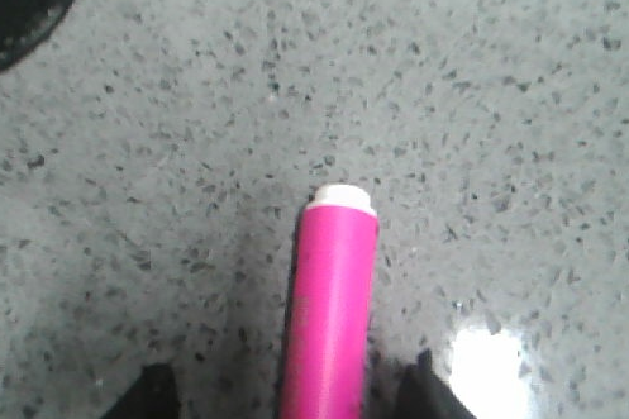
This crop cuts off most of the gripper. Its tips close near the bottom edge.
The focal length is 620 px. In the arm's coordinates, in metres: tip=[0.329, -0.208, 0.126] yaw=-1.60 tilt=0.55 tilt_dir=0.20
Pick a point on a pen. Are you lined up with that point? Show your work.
Pen: pixel (327, 386)
Going straight down, the gripper lands at: (289, 410)
Error right in the picture ≈ 0.007 m
Error up in the picture ≈ 0.004 m
Picture right, in the arm's axes = (cos(yaw), sin(yaw)) = (cos(-1.60), sin(-1.60)) = (-0.029, -1.000)
Picture up, in the arm's axes = (-sin(yaw), cos(yaw)) = (1.000, -0.029)
Move = error right × picture right + error up × picture up = 0.007 × (-0.029, -1.000) + 0.004 × (1.000, -0.029) = (0.004, -0.007) m
New position = tip + move = (0.329, -0.208) + (0.004, -0.007) = (0.333, -0.215) m
Distance to move = √(0.004² + (-0.007)²) = 0.008 m
Lined up (within 0.02 m)? 0.008 < 0.02, so yes
